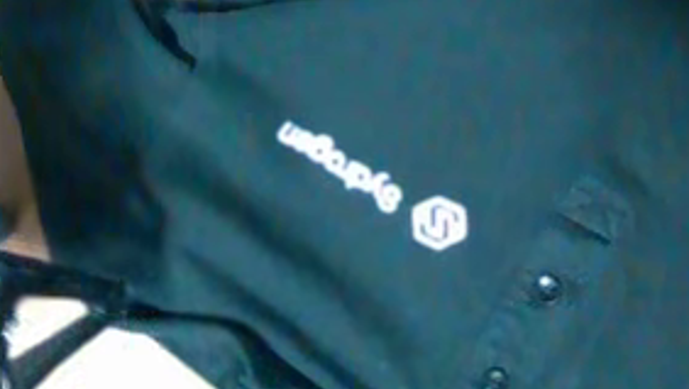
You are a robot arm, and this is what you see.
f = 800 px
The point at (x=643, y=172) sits 342mm from the camera.
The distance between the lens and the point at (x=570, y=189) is 346mm.
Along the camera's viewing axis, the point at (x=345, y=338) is 353mm out.
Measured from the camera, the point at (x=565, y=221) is 345mm away.
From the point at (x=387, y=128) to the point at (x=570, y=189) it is 86mm.
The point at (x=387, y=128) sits 359mm from the camera.
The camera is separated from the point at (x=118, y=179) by 374mm.
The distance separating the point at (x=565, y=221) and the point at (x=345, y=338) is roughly 109mm.
